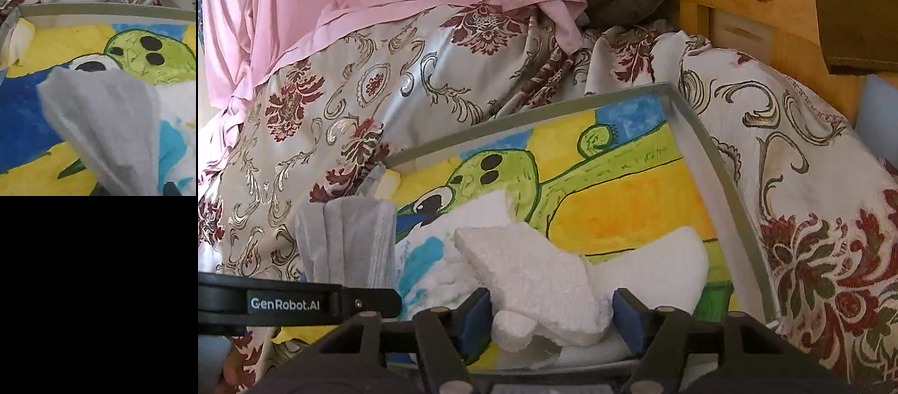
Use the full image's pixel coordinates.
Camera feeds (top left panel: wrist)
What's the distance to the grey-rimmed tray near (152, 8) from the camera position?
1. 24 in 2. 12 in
2
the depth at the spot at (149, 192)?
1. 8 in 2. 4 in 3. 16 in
2
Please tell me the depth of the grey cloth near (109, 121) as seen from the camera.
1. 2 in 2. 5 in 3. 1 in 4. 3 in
2
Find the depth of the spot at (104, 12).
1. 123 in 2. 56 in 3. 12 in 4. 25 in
3
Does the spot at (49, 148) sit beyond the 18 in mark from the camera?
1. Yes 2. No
2
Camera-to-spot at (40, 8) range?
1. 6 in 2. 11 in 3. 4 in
2
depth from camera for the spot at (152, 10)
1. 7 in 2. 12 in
2
